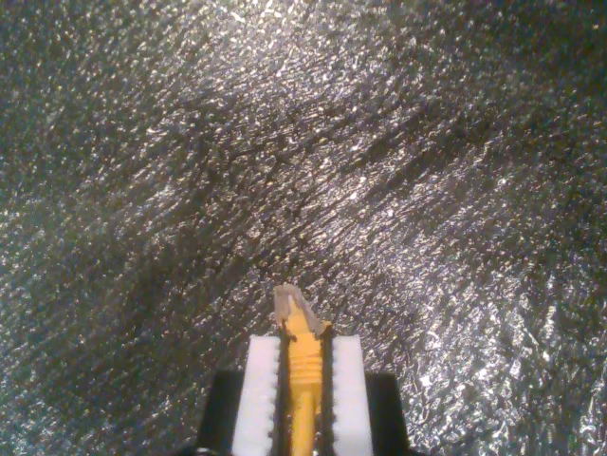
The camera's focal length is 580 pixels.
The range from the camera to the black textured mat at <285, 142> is 24.6 cm.
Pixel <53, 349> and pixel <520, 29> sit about 23.9 cm from each other.
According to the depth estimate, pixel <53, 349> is 24.7 cm from the camera.
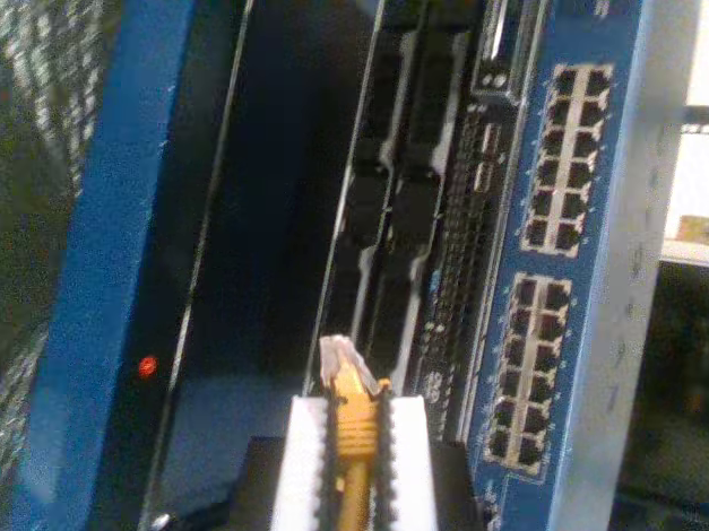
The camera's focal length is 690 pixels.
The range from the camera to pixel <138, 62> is 32.3 cm.
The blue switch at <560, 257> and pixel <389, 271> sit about 7.8 cm from each other.
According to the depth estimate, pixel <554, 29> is 31.1 cm from the camera.
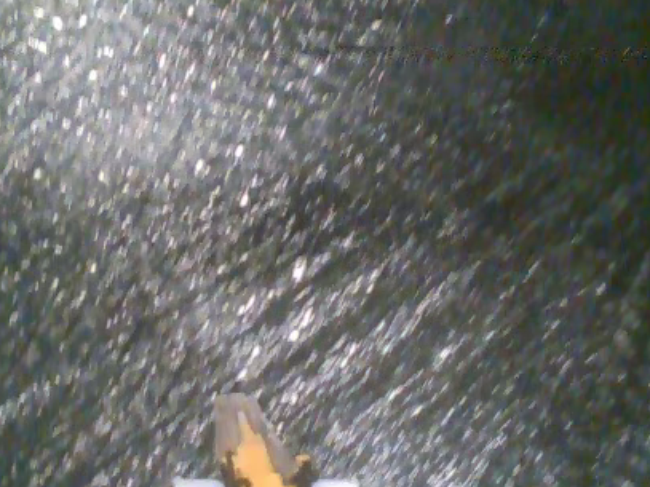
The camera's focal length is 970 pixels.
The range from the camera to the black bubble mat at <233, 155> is 30.6 cm.
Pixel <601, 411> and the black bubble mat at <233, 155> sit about 14.4 cm from each other.
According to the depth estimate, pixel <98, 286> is 29.5 cm from the camera.
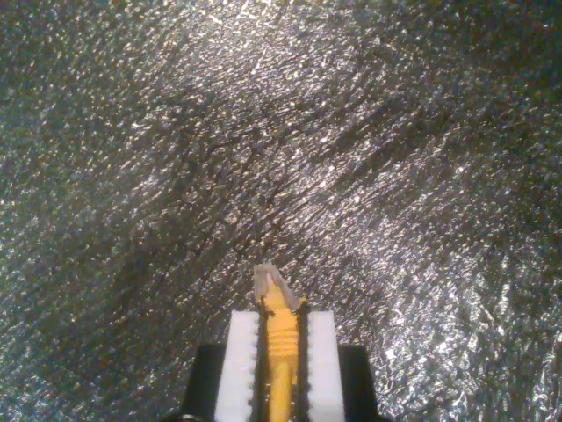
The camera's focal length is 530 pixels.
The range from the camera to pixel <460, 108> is 24.8 cm.
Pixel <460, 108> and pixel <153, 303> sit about 16.8 cm from each other.
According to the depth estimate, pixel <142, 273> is 24.8 cm from the camera.
